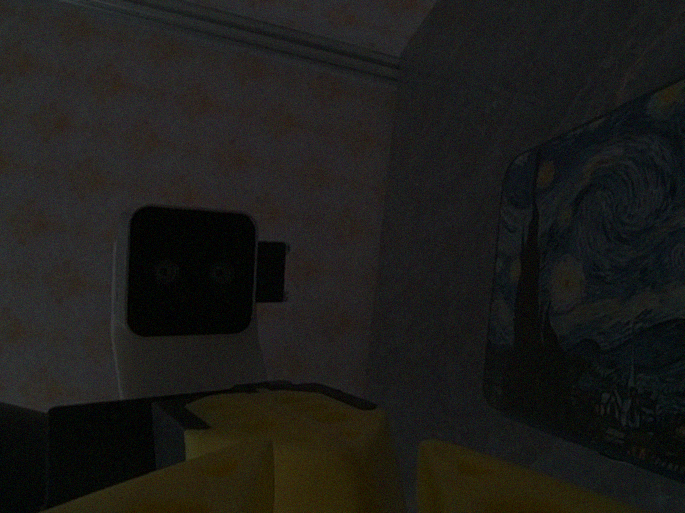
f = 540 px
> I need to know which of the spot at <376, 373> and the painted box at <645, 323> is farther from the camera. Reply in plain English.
I'd go with the spot at <376, 373>.
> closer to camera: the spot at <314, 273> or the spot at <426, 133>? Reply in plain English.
The spot at <426, 133> is closer to the camera.
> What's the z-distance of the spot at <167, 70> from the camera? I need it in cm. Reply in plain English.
About 78.7 cm from the camera.
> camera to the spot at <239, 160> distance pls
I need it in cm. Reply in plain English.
The depth is 79.6 cm.
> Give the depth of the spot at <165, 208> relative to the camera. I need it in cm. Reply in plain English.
I'd estimate 16.8 cm.
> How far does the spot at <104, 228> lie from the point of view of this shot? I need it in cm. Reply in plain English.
About 73.8 cm.
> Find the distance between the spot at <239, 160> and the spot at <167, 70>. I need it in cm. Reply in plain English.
Roughly 16.6 cm in a straight line.
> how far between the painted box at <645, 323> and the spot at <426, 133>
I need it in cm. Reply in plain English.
48.5 cm or so.
